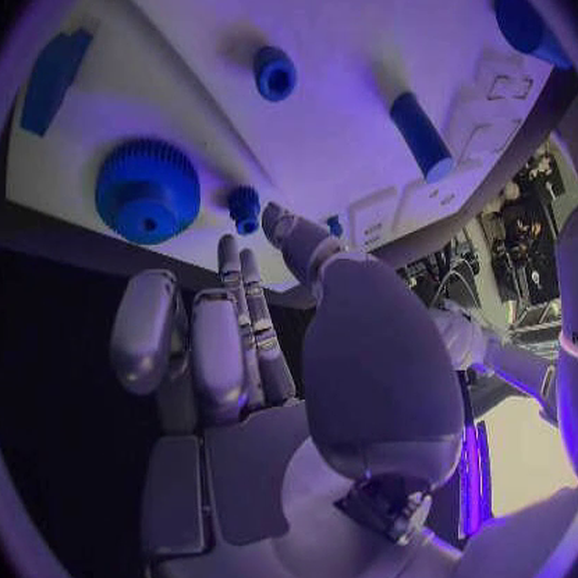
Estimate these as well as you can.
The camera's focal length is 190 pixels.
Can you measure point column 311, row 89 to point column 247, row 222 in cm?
approximately 7.2 cm

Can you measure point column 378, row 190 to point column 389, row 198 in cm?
approximately 1.6 cm

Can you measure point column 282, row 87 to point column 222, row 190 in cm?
approximately 7.7 cm

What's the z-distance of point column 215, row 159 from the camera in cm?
approximately 9.2 cm

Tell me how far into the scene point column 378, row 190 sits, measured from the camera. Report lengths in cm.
approximately 16.0 cm

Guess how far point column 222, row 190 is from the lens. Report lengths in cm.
approximately 11.4 cm

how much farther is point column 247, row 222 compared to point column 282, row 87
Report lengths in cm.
approximately 6.6 cm

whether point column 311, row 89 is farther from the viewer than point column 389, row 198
no

